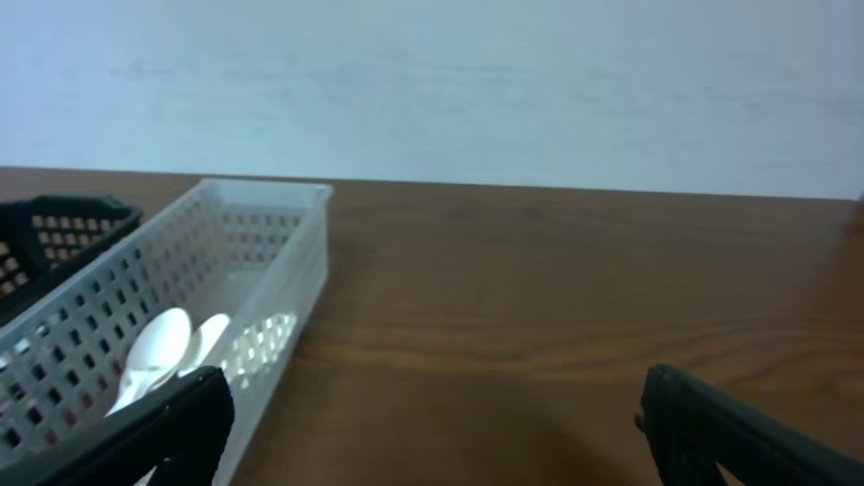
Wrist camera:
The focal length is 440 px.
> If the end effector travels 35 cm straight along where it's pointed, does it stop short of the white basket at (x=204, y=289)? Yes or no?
No.
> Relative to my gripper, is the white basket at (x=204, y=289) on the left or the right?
Left.
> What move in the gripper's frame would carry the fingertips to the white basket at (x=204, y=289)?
Left 20.7 cm, down 13.6 cm, forward 27.3 cm.
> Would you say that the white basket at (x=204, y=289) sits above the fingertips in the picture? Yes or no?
Yes.
